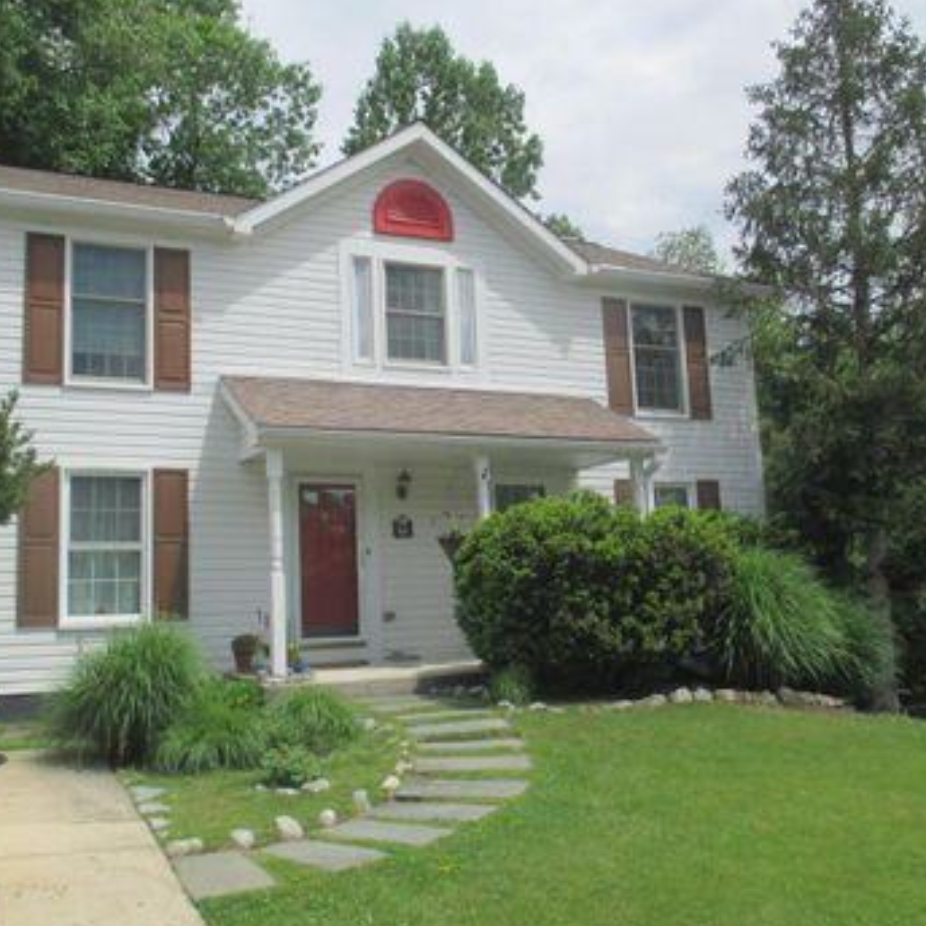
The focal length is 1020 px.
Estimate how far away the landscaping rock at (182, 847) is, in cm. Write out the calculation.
Endpoints: (165, 850), (204, 842)
True size ~ 20.6 cm
Apparent size = sqrt((204 - 165)**2 + (850 - 842)**2) = 40 px
Depth = focal length * true size / apparent size = 1020 * 20.6 / 40 = 525.3 cm
